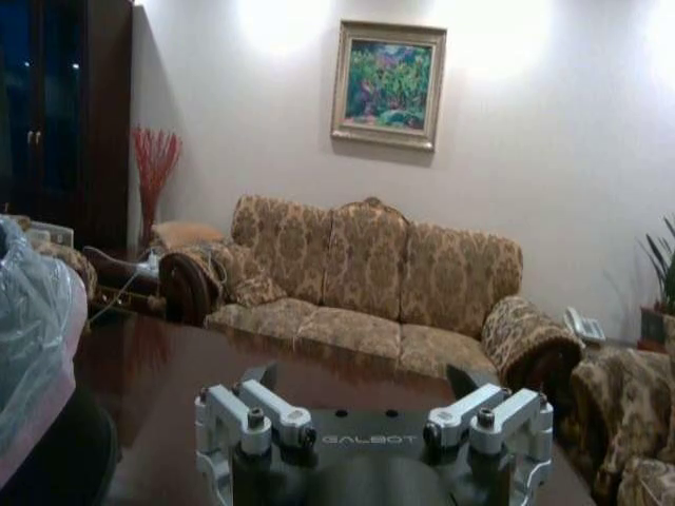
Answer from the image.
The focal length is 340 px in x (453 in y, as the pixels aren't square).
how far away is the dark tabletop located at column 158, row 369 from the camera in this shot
4 feet
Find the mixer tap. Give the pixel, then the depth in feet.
I can't find the mixer tap in this picture.
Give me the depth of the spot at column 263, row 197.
8 feet
